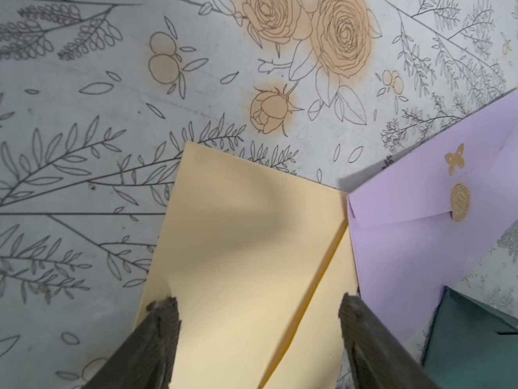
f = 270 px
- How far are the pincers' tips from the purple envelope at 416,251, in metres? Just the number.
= 0.129
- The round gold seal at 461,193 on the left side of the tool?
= no
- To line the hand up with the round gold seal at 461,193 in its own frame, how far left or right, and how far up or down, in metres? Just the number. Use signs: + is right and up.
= [0.150, -0.021]
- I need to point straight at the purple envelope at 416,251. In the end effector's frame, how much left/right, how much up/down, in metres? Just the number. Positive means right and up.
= [0.104, -0.039]
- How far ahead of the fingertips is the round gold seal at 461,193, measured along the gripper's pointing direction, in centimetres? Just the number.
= 9.9
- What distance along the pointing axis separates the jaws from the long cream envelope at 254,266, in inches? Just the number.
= 0.8
